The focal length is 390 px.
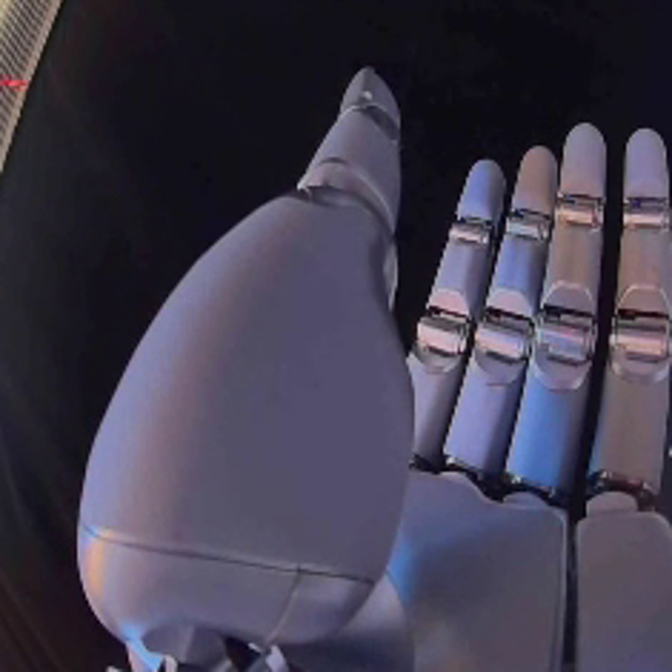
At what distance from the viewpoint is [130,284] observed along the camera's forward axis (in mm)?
679

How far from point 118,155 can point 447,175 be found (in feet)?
2.105

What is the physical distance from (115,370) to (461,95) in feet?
2.336

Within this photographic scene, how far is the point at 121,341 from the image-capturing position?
0.683 meters

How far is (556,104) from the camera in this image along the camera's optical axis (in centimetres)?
46.4

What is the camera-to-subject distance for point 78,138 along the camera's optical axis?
2.438 feet

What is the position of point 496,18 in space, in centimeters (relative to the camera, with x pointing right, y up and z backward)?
(24.6, 38.3, -48.6)

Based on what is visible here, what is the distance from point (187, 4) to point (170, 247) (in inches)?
16.43

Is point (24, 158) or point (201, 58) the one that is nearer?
point (201, 58)

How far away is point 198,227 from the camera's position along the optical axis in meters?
0.633

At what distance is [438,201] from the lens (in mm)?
516

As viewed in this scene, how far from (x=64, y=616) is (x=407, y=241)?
1.007 m

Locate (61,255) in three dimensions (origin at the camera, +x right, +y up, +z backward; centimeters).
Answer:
(-61.0, 11.5, -74.7)

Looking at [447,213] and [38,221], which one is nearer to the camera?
[447,213]

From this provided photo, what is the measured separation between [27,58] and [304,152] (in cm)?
98.0

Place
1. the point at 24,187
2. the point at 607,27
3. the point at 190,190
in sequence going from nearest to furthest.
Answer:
1. the point at 607,27
2. the point at 190,190
3. the point at 24,187

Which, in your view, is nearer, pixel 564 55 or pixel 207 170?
pixel 564 55

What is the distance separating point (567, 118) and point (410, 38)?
26.1cm

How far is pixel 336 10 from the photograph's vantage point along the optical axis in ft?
1.838

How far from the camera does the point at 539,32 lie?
0.467 metres

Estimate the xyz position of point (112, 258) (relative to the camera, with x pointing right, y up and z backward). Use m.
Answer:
(-0.436, 0.105, -0.695)

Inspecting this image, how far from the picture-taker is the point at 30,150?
811 mm

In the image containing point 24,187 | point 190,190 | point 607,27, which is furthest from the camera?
point 24,187
